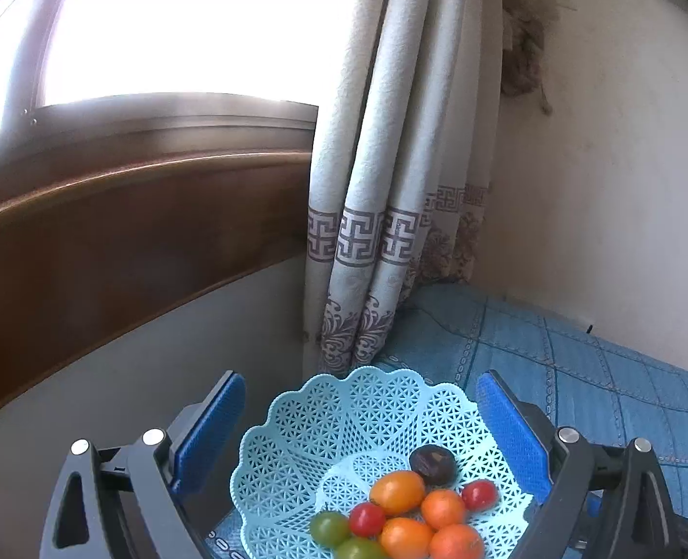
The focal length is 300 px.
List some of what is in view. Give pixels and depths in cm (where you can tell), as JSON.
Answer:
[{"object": "window ledge", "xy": [119, 226]}, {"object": "curtain", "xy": [386, 168], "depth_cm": 22.8}, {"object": "brown wooden-framed window", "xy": [143, 134]}, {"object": "basket", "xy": [284, 440], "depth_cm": 20.8}]

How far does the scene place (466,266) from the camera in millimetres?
764

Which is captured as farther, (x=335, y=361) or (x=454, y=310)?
(x=454, y=310)

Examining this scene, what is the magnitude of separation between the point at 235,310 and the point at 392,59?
0.26 metres

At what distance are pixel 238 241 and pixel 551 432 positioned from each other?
0.26 metres

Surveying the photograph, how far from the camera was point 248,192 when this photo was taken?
24.8cm

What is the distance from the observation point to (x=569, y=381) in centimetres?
31.2

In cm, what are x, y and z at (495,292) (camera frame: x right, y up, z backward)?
(60.3, -4.8, -109.1)

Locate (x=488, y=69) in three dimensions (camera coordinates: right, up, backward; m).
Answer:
(0.323, 0.494, -0.507)

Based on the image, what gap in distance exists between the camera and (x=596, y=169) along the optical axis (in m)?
0.73

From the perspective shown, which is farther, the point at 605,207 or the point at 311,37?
the point at 605,207

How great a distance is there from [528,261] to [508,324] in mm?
713

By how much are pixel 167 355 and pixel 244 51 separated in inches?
13.73

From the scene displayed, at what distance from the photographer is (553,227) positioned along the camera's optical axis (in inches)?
35.11

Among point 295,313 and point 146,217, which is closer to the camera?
point 146,217

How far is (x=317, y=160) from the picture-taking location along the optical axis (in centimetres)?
24.6

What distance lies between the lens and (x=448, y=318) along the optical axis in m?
0.43

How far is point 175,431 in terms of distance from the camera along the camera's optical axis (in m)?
0.07
